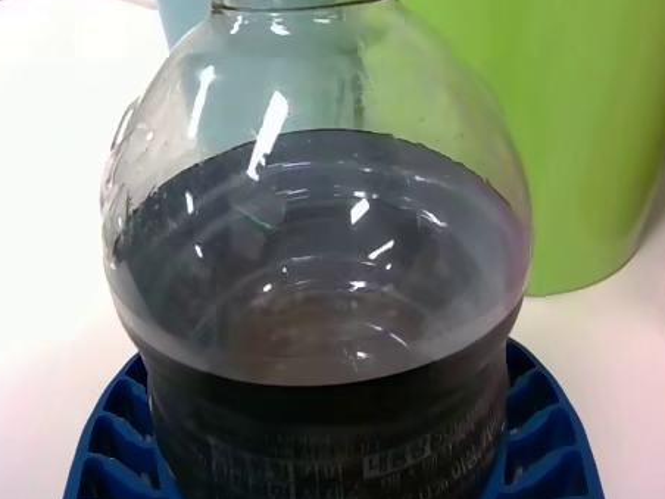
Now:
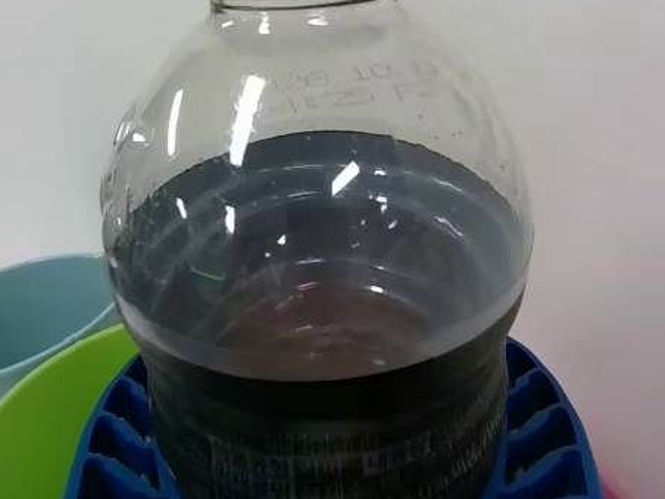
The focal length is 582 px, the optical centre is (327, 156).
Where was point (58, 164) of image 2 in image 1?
out of view
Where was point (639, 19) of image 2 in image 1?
out of view
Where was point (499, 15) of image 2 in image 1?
out of view
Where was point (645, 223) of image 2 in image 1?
out of view
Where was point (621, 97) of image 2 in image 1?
out of view
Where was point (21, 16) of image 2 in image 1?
out of view
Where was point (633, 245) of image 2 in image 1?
out of view
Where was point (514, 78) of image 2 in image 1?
out of view
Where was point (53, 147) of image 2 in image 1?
out of view
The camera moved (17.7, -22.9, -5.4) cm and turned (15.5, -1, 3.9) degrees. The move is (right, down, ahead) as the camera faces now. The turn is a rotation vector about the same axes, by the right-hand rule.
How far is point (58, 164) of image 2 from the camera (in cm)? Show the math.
Same point in image 1: out of view, so can't triangulate
Depth by eye ≈ 50.6 cm
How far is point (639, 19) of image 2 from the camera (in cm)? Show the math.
Same point in image 1: out of view, so can't triangulate
Depth by eye ≈ 29.6 cm
